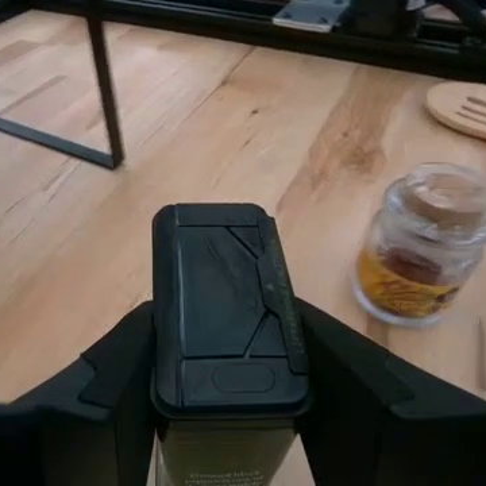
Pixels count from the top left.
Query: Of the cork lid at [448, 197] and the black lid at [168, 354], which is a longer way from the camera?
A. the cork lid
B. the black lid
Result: A. the cork lid
